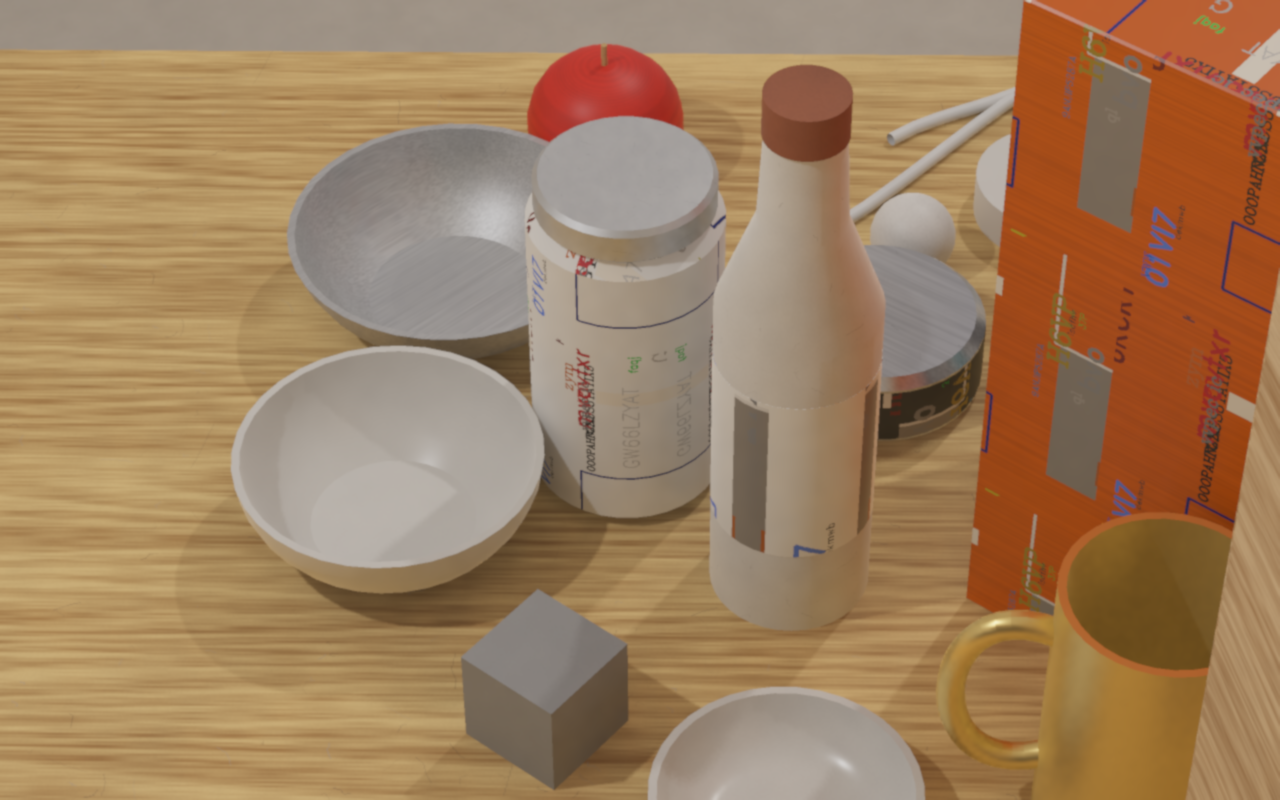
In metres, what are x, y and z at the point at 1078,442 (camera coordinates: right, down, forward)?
(0.152, 0.015, 1.123)

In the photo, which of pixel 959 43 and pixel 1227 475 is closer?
pixel 1227 475

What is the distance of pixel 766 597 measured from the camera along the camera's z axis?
3.919 ft

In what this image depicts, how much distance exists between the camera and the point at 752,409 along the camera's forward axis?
1.13 meters

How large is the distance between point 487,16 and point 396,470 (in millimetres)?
1589

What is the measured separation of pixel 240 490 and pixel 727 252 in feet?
0.85

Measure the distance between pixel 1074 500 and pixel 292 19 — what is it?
1.76 m

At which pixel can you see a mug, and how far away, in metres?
(1098,693), 1.058 metres

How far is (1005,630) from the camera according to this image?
1.08 metres

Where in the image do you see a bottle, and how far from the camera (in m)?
(796, 374), 1.113 m

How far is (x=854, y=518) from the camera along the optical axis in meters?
1.18

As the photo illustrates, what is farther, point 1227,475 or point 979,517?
point 979,517

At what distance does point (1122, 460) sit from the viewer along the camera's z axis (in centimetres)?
111.4

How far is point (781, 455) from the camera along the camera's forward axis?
1141 millimetres

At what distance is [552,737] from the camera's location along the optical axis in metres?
1.13

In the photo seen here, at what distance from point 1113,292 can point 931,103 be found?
370 mm

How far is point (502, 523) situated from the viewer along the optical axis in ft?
3.90

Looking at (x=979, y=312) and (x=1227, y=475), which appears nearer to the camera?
(x=1227, y=475)

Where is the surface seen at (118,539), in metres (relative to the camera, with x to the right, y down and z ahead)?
(-0.199, 0.053, 1.240)
